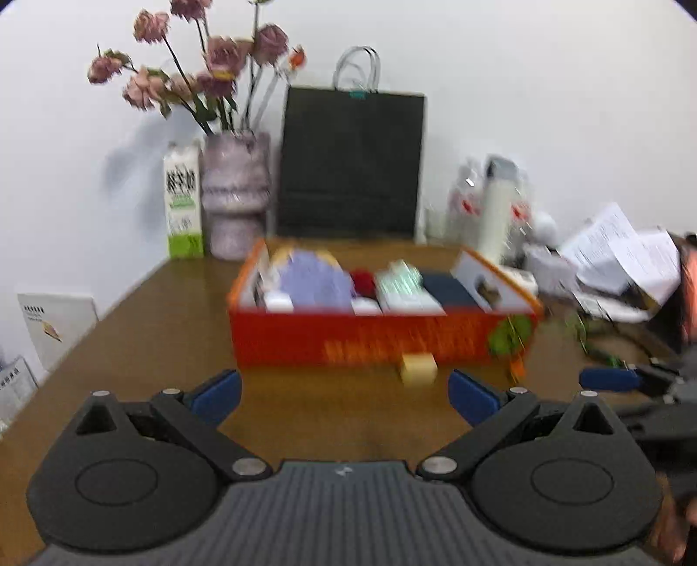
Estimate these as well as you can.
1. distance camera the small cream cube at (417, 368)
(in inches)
I'd estimate 11.6 in.
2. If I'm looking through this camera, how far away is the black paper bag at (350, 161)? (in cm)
Around 52.4 cm.
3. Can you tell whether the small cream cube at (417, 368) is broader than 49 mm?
no
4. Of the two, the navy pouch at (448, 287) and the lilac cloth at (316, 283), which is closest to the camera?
The lilac cloth, by the look of it.
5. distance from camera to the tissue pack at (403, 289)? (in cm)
It's roughly 39.2 cm from the lens.
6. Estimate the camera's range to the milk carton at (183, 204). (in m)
Close to 0.538 m.
